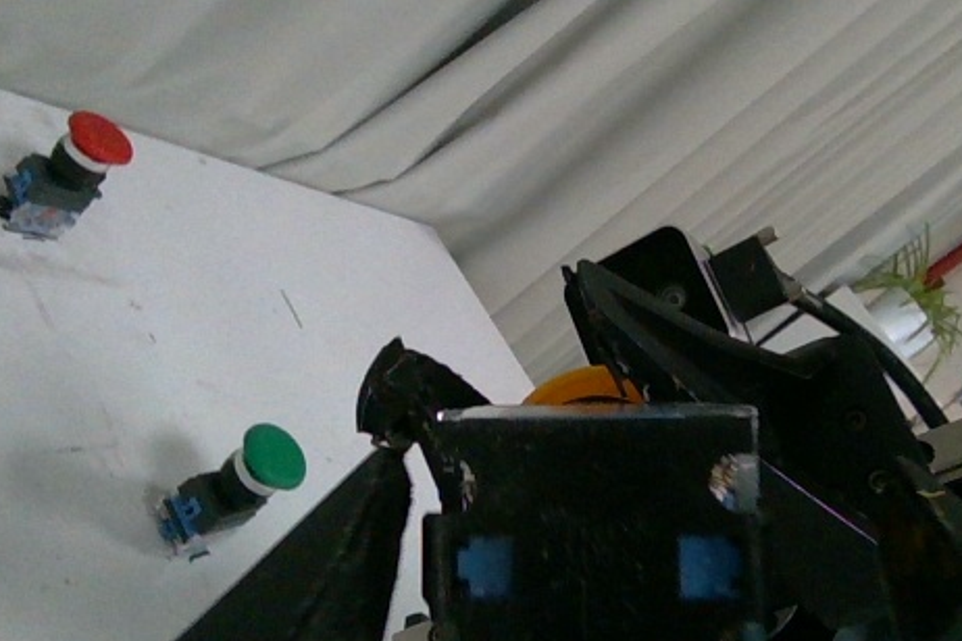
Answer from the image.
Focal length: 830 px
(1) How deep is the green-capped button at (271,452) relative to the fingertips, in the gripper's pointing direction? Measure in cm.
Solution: 24.5
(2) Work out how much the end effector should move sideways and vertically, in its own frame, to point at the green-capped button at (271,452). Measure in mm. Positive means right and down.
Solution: (-154, 221)
